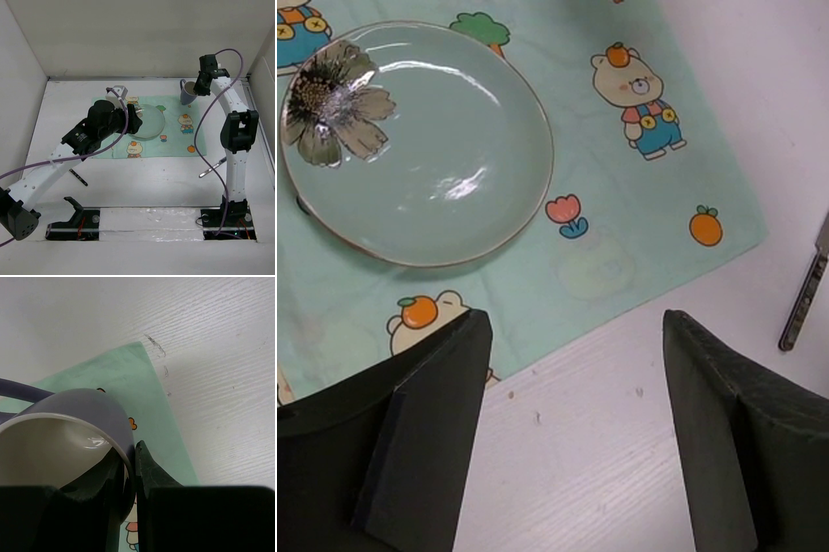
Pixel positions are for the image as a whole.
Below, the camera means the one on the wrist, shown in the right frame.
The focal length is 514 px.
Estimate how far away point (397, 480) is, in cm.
8.2
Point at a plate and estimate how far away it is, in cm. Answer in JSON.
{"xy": [421, 139], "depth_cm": 40.0}
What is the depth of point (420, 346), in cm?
11.2
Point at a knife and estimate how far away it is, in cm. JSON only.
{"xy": [815, 277], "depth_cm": 51.8}
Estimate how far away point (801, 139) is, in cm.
56.1
